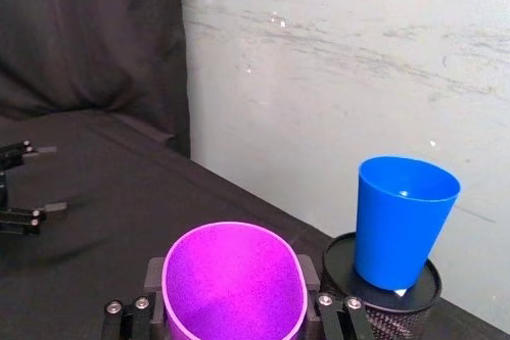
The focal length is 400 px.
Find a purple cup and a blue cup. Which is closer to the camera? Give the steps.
Purple cup: pixel (234, 287), depth: about 16.9 cm
Blue cup: pixel (390, 219), depth: about 25.8 cm
Compare the depths: 16.9 < 25.8
Closer: purple cup
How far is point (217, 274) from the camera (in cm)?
16.8
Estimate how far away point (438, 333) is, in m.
0.364
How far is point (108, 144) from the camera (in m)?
0.718
